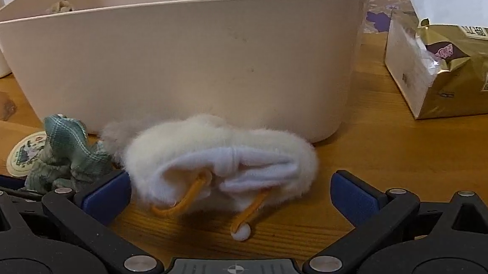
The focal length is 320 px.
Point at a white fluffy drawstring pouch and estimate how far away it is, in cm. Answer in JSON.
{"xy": [194, 163], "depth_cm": 13.9}
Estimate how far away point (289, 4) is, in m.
0.147
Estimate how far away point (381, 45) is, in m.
0.346
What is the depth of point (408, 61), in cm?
25.1
